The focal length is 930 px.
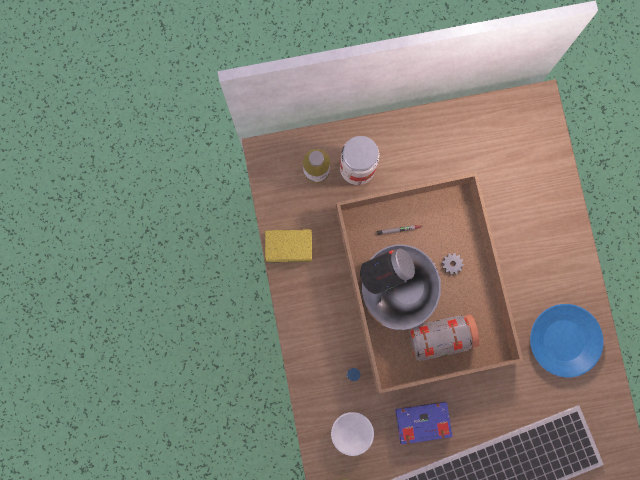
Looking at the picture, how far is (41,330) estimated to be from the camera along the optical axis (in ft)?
9.09

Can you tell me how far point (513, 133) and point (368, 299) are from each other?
48.5 centimetres

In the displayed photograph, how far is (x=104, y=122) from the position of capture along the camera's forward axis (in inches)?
112.55

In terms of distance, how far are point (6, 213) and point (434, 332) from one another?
1531 mm

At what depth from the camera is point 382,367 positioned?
76.73 inches

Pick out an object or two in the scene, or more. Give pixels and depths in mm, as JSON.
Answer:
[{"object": "sponge", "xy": [288, 245], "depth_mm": 1947}]

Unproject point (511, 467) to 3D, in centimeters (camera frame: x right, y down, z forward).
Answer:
(39.4, 46.9, 191.1)

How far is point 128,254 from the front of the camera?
280.3cm

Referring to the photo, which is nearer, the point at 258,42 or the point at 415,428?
the point at 415,428

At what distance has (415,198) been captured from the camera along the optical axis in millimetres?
1999

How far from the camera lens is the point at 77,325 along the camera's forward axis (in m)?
2.77

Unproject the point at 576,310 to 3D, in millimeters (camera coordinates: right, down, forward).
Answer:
(539, 148, 1951)

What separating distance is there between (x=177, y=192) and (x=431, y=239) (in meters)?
1.09

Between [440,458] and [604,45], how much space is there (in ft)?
5.16

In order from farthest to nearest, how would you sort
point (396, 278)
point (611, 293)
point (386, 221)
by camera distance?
point (611, 293), point (386, 221), point (396, 278)

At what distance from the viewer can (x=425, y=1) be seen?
291.5 cm

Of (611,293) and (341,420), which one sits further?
(611,293)

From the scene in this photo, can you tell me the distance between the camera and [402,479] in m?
1.91
